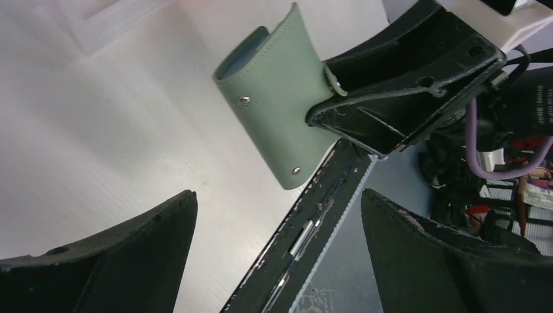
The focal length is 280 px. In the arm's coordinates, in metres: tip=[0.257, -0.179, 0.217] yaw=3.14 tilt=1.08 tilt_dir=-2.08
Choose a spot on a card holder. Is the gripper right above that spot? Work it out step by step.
Card holder: pixel (269, 77)
Spot straight below the gripper: (149, 175)
Error right in the picture ≈ 0.006 m
Error up in the picture ≈ 0.064 m
Picture right, in the arm's axes = (cos(yaw), sin(yaw)) = (cos(3.14), sin(3.14)) = (-1.000, 0.002)
Picture up, in the arm's axes = (-sin(yaw), cos(yaw)) = (-0.002, -1.000)
Move = error right * picture right + error up * picture up = 0.006 * (-1.000, 0.002) + 0.064 * (-0.002, -1.000) = (-0.006, -0.064) m
Target = tip + move = (0.257, -0.179) + (-0.006, -0.064) = (0.251, -0.243) m
Length of the move = sqrt((-0.006)^2 + (-0.064)^2) = 0.064 m
Lined up (within 0.02 m)? 0.064 >= 0.02, so no
